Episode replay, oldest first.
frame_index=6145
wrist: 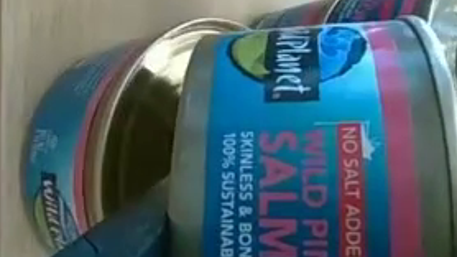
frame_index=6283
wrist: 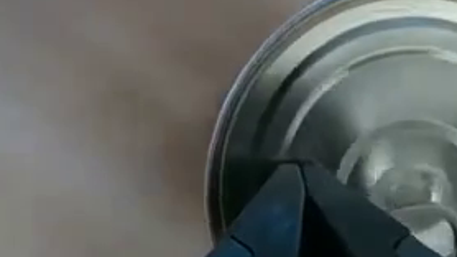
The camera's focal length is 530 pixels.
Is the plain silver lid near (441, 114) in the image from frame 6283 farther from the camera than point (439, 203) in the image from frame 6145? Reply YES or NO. YES.
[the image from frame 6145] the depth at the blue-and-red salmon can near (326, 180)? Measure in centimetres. ~7.7 cm.
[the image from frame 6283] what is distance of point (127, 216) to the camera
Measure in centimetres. ~13.9 cm.
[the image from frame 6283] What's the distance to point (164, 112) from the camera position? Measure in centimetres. ~13.5 cm.
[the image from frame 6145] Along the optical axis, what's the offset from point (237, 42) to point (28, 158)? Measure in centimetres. ~5.6 cm.
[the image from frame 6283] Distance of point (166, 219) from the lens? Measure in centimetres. ~14.0 cm.
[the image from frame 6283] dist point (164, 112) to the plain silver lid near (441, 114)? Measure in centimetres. ~6.8 cm.
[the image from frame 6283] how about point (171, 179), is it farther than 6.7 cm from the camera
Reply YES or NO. YES.
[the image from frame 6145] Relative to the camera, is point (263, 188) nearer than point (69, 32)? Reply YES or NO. YES.
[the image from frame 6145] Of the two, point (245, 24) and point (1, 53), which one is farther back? Point (245, 24).
